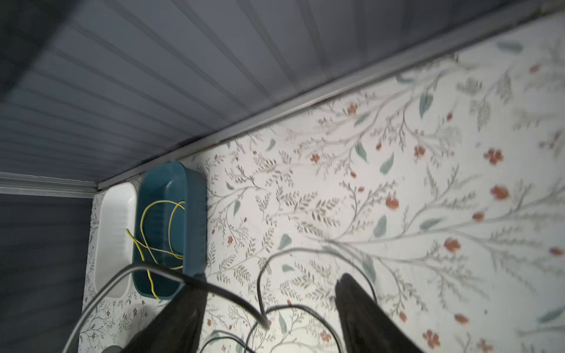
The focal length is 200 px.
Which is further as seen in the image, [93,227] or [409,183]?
[93,227]

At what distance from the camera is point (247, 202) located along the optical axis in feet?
1.267

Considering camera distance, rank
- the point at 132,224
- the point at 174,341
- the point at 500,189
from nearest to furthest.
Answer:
the point at 174,341 < the point at 500,189 < the point at 132,224

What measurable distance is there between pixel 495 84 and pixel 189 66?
0.400m

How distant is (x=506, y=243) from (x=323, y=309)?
22.9 cm

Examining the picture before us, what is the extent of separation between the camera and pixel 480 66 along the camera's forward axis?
0.818 ft

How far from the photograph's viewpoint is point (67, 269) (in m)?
0.646

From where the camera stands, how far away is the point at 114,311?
1.755ft

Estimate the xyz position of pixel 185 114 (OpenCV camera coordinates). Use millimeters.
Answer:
(-177, -110, 405)

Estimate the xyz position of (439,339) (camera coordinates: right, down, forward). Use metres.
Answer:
(0.194, 0.181, 0.228)

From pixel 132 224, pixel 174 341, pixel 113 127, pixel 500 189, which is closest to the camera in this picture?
pixel 174 341

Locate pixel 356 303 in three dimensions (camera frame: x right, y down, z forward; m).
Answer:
(0.031, 0.045, 0.073)

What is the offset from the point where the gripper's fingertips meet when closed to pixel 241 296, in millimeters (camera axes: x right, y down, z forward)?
(-54, 161, 265)

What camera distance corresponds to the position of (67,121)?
1.236ft

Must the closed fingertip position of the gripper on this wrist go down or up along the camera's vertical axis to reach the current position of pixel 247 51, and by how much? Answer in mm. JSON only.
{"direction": "up", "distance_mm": 211}

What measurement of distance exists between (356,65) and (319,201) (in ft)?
0.736

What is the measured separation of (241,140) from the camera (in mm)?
416

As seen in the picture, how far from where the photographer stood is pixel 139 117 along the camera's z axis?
395 millimetres

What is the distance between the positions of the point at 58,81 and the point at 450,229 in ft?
1.842

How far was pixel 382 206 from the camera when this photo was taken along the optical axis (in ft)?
0.907

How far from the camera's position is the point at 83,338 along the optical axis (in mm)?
583

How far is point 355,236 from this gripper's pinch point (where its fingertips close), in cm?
23.1

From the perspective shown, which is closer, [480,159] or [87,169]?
[480,159]

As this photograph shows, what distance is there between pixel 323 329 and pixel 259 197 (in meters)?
0.216

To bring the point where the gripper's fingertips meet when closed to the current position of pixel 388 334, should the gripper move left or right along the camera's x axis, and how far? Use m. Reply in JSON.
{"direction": "right", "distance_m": 0.036}

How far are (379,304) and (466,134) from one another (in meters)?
0.231
